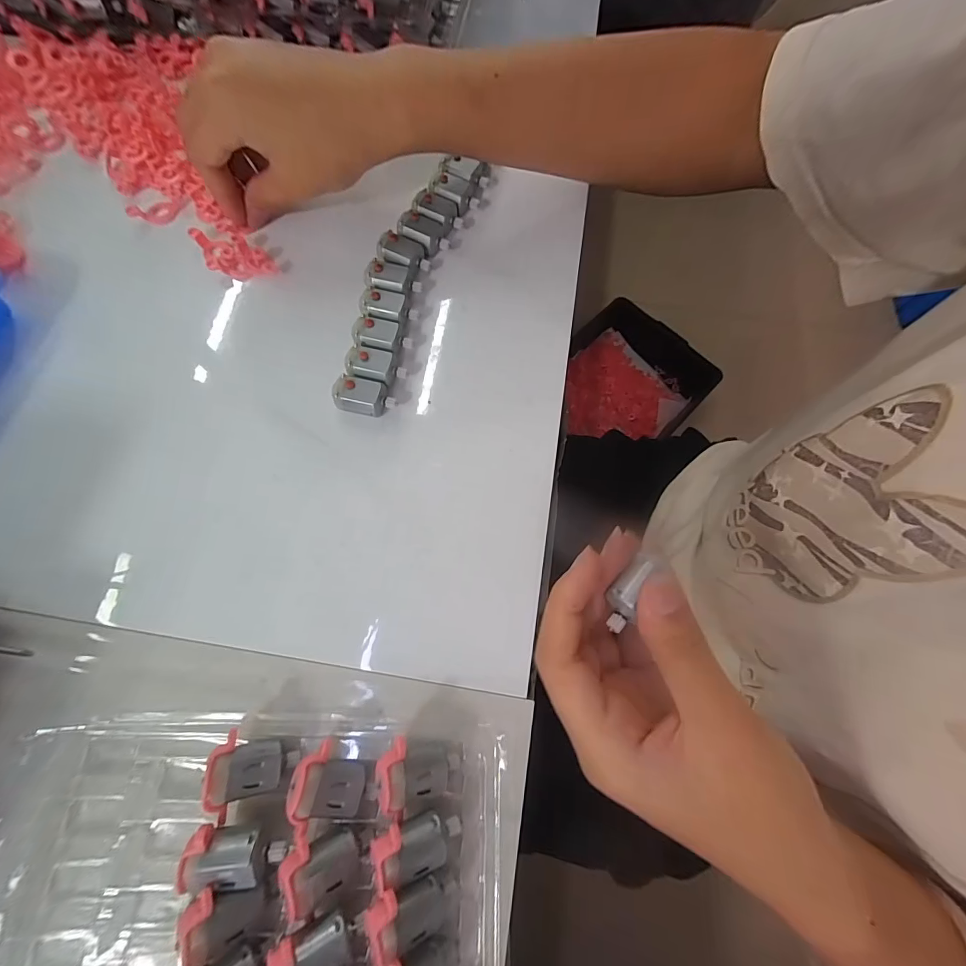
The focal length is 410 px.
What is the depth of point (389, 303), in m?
0.241
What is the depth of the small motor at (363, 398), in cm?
23.1
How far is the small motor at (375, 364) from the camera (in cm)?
23.6
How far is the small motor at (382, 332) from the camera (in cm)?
24.1
